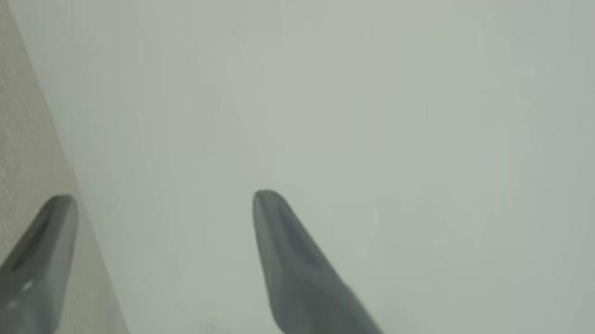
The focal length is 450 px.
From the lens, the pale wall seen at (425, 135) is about 29.8 in away.
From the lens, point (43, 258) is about 2.9 in away.
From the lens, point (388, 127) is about 28.8 in away.
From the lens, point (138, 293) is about 31.7 in away.
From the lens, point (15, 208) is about 10.7 in away.
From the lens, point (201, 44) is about 22.8 in away.
